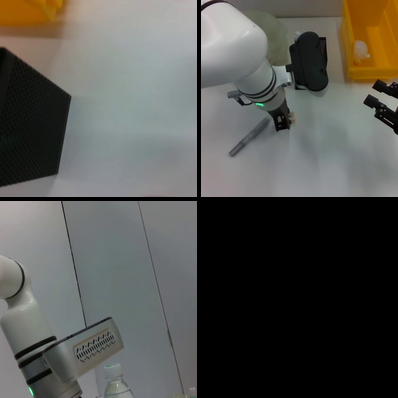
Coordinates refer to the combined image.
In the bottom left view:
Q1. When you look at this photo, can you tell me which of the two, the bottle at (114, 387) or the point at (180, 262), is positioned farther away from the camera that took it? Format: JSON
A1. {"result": "point at (180, 262)"}

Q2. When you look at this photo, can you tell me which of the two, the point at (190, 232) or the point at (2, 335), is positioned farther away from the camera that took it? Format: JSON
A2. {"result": "point at (2, 335)"}

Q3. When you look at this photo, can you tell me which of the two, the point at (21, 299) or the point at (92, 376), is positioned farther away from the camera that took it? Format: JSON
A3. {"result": "point at (92, 376)"}

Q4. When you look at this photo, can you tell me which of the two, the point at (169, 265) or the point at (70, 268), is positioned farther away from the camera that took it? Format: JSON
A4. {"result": "point at (70, 268)"}

